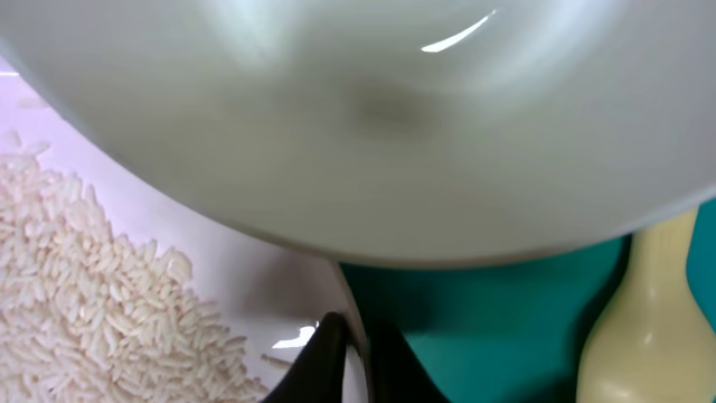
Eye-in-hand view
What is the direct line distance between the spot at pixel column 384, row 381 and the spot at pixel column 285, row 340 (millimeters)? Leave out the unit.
44
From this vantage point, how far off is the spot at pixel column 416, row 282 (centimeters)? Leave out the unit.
9.5
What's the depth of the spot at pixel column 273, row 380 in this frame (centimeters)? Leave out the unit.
10.1
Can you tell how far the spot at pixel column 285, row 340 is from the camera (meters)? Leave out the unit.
0.101
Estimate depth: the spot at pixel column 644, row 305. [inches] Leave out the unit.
3.4
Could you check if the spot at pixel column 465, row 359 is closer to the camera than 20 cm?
yes
